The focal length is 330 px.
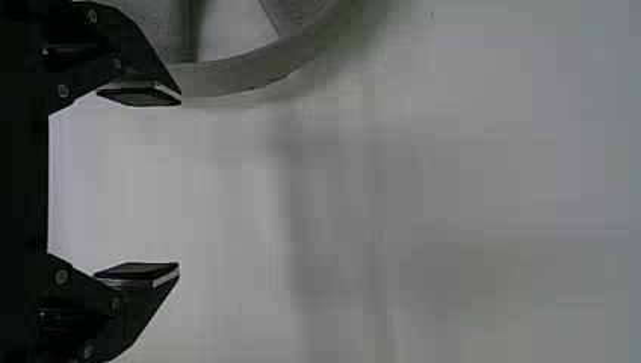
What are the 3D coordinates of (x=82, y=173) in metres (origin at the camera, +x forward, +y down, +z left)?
(0.251, -0.009, 0.186)

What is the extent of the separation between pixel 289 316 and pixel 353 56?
8.15 inches

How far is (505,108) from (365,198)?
0.131 metres

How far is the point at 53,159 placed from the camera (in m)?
0.251

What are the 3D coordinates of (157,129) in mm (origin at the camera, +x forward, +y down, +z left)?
(251, -43, 127)

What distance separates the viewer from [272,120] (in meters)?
0.252

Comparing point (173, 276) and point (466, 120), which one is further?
point (466, 120)

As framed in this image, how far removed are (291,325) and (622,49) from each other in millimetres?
335

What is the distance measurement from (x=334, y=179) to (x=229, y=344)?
15.1 cm

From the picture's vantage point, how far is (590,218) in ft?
0.821

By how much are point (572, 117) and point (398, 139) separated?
137 millimetres

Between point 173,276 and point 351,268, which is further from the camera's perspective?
point 351,268

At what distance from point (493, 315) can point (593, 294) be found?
3.13 inches

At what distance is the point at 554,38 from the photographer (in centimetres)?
25.3

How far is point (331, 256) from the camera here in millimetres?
250

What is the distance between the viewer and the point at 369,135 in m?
0.252

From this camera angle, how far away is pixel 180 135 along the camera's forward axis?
9.89 inches

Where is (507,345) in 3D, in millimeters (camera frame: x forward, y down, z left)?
(249, 124, -143)

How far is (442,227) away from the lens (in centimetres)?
25.0

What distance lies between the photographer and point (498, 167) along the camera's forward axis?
251 mm
